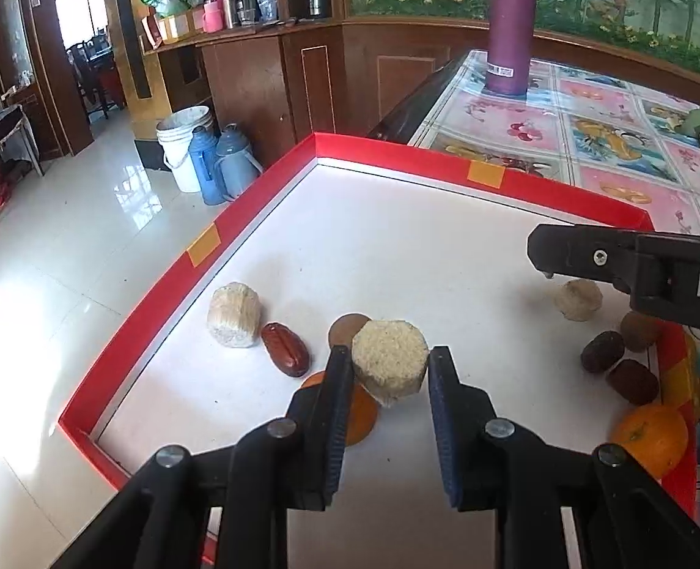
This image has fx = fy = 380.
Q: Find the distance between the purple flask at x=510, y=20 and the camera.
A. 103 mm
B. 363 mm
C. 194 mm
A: B. 363 mm
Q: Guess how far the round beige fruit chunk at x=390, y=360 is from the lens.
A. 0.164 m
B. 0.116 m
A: B. 0.116 m
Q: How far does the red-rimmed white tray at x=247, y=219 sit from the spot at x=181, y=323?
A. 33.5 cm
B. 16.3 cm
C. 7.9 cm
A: C. 7.9 cm
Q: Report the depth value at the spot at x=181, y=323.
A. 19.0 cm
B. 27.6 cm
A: A. 19.0 cm
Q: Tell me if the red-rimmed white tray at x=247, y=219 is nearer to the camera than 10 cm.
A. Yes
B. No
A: B. No
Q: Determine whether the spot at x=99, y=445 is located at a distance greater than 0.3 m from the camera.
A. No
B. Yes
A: A. No
